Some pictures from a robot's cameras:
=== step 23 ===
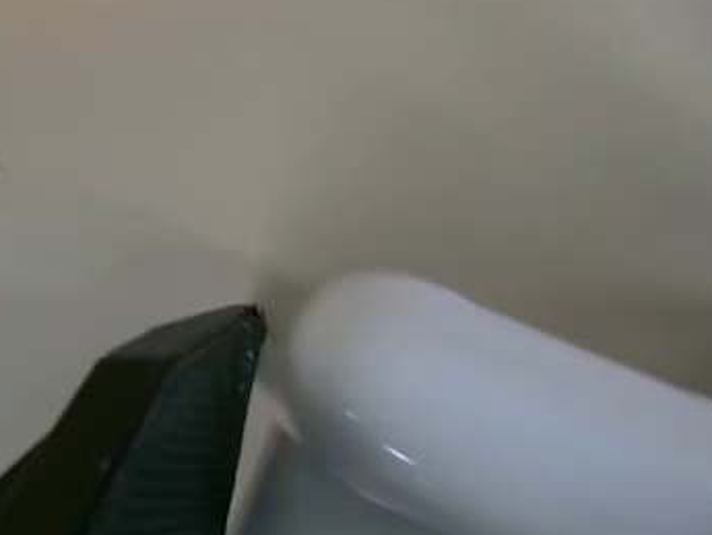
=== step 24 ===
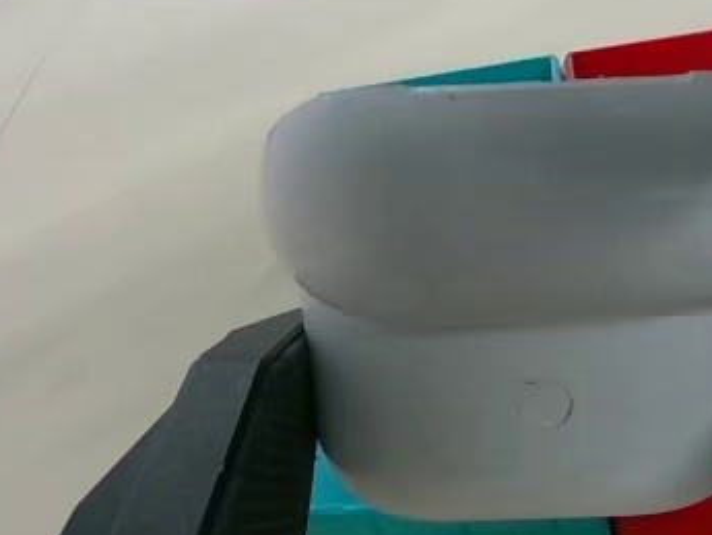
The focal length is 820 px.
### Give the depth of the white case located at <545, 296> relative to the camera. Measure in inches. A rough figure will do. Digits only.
3

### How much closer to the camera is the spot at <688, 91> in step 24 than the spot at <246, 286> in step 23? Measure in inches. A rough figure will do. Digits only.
1

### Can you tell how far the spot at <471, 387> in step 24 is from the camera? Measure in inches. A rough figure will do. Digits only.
3

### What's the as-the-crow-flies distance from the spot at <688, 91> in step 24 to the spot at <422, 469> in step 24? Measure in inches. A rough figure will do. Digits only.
2

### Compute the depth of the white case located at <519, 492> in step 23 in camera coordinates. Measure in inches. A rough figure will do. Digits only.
3

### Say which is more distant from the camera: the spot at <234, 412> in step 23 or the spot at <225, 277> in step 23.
spot at <225, 277> in step 23

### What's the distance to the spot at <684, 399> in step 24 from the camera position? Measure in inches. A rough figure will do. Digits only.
3

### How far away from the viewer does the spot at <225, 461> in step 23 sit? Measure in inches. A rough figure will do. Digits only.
3

